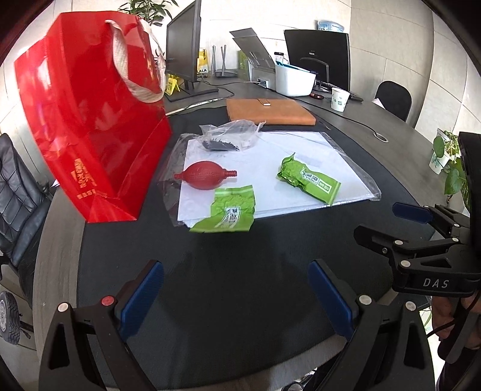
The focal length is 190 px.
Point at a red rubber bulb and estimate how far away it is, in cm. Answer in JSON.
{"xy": [206, 179], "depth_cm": 24.0}
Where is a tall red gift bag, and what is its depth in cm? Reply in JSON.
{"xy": [90, 120], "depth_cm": 12.6}
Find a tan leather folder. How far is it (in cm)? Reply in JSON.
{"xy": [269, 111], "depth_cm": 41.4}
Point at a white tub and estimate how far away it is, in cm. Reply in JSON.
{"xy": [295, 80], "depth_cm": 55.5}
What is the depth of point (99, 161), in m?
0.15
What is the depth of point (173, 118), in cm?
46.6
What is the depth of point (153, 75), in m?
0.22
